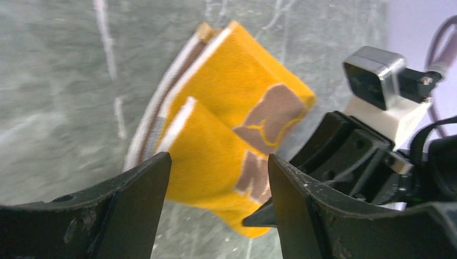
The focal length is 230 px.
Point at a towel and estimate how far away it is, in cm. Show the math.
Location: (229, 104)
Edge pixels: (189, 205), (265, 49)
Apparent size = sqrt((265 - 189)**2 + (205 - 49)**2) = 174 px
Real size ~ 15.4 cm
Depth = focal length * real size / apparent size = 230 * 15.4 / 174 = 20.4 cm
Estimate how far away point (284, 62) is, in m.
0.291
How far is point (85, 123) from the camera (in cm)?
15.5
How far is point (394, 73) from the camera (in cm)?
16.4
